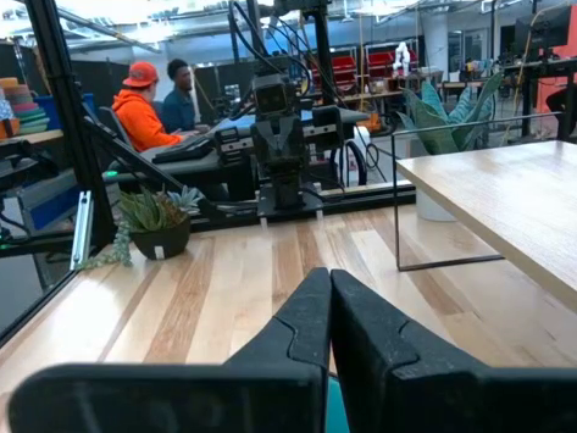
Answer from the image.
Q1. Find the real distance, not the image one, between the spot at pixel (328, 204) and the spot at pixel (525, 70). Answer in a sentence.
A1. The real-world distance between the spot at pixel (328, 204) and the spot at pixel (525, 70) is approximately 309 cm.

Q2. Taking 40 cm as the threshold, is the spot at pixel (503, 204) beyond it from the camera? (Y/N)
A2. N

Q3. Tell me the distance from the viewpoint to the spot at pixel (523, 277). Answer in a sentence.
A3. The photo places the spot at pixel (523, 277) at a depth of 45 cm.

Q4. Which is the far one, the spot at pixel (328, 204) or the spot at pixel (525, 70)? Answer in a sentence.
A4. For the spot at pixel (328, 204) versus the spot at pixel (525, 70), the deeper object is the spot at pixel (525, 70).

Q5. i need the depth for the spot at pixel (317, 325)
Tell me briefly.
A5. The spot at pixel (317, 325) sits 7 cm from the camera.

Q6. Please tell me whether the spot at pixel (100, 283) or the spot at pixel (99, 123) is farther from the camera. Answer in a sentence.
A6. Comparing the spot at pixel (100, 283) with the spot at pixel (99, 123), the object at greater depth is the spot at pixel (99, 123).

